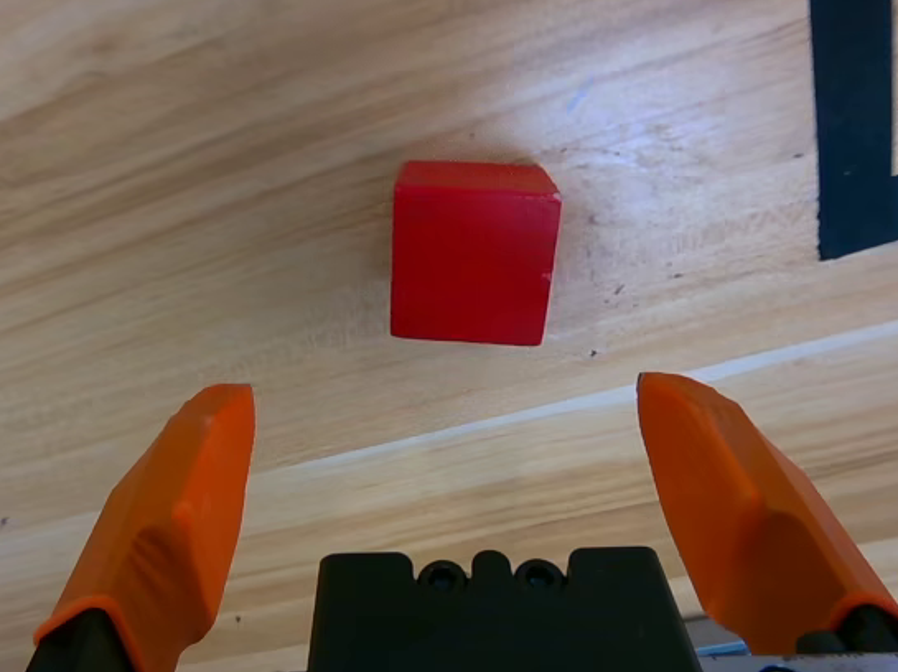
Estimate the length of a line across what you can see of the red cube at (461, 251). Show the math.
Actual size: about 3.9 cm
Edge pixels: (393, 247), (552, 257)
Apparent size = sqrt((552 - 393)^2 + (257 - 247)^2) = 159 px
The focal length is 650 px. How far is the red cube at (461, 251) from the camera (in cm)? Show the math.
Depth = focal length * actual size / apparent size = 650 * 3.9 / 159 = 15.9 cm
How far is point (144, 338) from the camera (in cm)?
22.2
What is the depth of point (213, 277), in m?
0.21
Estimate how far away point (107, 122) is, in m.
0.19
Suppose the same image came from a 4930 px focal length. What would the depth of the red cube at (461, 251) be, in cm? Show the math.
Depth = focal length * actual size / apparent size = 4930 * 3.9 / 159 = 120.9 cm
